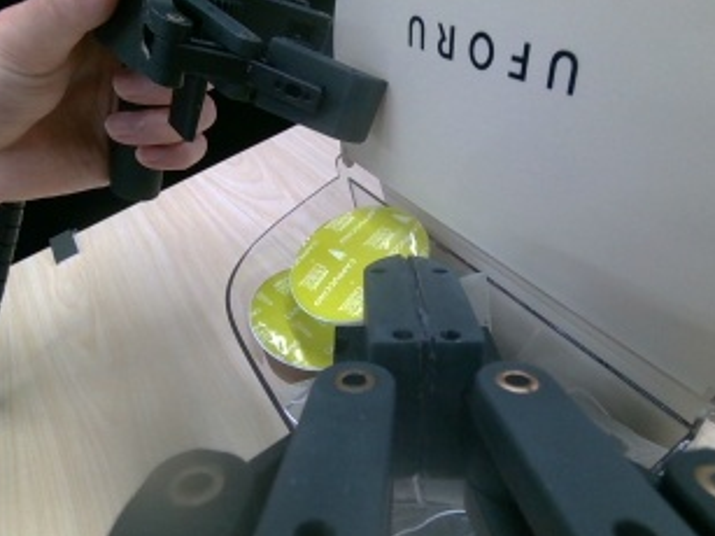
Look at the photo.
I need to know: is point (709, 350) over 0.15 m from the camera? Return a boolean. False
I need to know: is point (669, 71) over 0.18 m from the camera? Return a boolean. False
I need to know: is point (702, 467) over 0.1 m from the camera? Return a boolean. False
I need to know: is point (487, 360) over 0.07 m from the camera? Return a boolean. True
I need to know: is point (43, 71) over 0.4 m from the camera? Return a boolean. False
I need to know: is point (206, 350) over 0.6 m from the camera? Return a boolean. False
